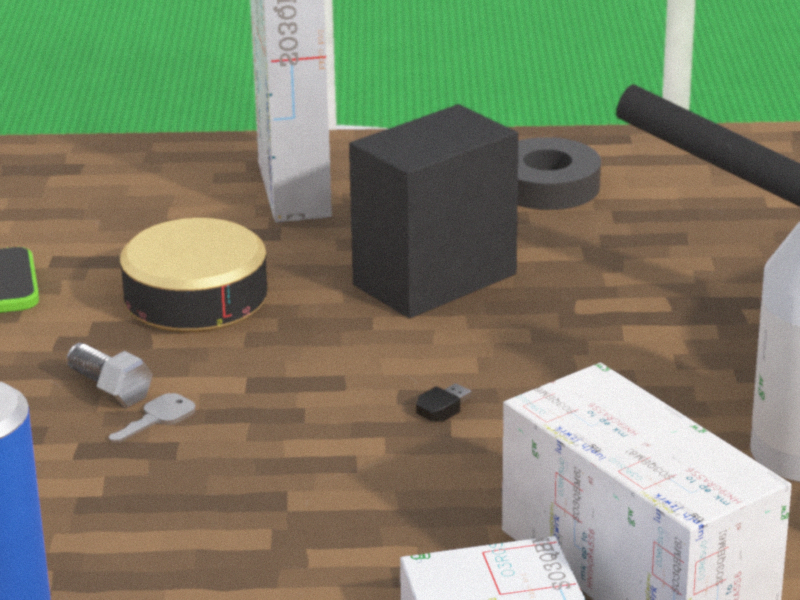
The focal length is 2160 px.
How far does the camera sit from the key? 1.17 m
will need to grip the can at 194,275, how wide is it 0.08 m
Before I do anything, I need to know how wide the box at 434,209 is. 0.10 m
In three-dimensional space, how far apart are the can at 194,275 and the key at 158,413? 0.10 m
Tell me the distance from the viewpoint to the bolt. 1.17 m
